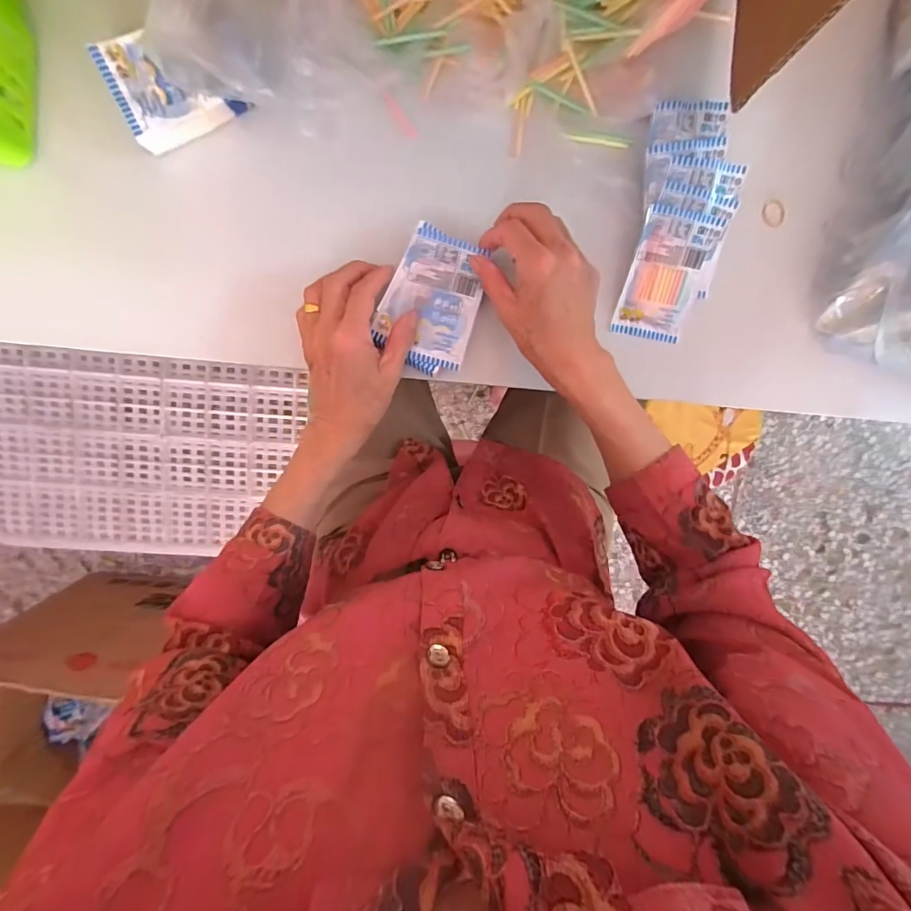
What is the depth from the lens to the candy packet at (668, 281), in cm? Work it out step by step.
Edge pixels: (691, 210), (650, 340)
Real size parallel to the image plane ≈ 11.7 cm
Size in pixels = √((691 − 650)² + (340 − 210)²) = 136 px
Focal length ≈ 440 px
Distance = focal length × real size / size in pixels = 440 × 11.7 / 136 = 37.9 cm
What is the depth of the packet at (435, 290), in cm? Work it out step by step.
Edge pixels: (466, 242), (407, 365)
Real size parallel to the image plane ≈ 11.6 cm
Size in pixels = √((466 − 407)² + (365 − 242)²) = 136 px
Distance = focal length × real size / size in pixels = 440 × 11.6 / 136 = 37.5 cm
